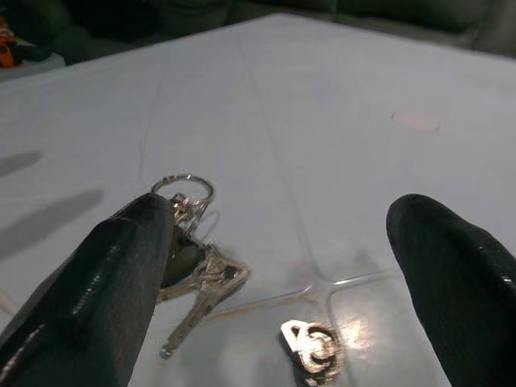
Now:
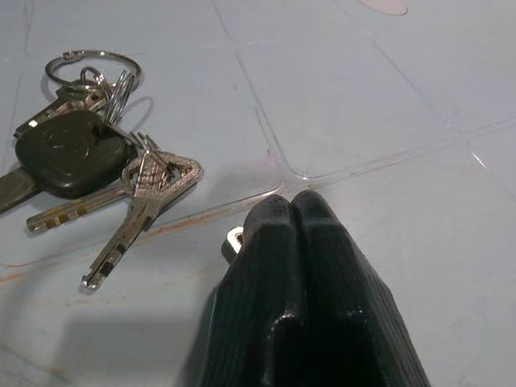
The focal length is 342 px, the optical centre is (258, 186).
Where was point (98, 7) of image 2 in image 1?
[188, 139]
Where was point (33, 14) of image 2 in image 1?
[146, 148]
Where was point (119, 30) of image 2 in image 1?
[201, 157]
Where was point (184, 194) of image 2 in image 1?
[236, 289]
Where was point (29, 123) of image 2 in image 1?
hidden
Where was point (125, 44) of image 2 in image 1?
[204, 169]
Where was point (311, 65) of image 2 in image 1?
[345, 183]
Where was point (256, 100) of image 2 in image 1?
[297, 214]
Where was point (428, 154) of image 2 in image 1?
hidden
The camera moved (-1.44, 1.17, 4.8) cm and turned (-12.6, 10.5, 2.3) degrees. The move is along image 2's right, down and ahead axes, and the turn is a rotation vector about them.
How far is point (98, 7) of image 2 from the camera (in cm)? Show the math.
In image 1: (188, 139)
Lens distortion: small
Corrected for the turn = (188, 139) rotated by (12.6, -10.5, -2.3) degrees = (109, 58)
Shift in y = 58 - 7 = 51 px
Pixels from centre = 58 - 186 = -128 px
Depth = (focal length * move down - pixels from centre * move ahead) / shift = (342 * 1.17 - (-128) * 4.8) / 51 = (400.14 - (-614.4)) / 51 = 1014.54 / 51 = 19.9 cm
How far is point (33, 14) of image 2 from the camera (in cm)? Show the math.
In image 1: (146, 148)
Lens distortion: small
Corrected for the turn = (146, 148) rotated by (12.6, -10.5, -2.3) degrees = (60, 68)
Shift in y = 68 - 14 = 54 px
Pixels from centre = 68 - 186 = -118 px
Depth = (focal length * move down - pixels from centre * move ahead) / shift = (342 * 1.17 - (-118) * 4.8) / 54 = (400.14 - (-566.4)) / 54 = 966.54 / 54 = 17.9 cm
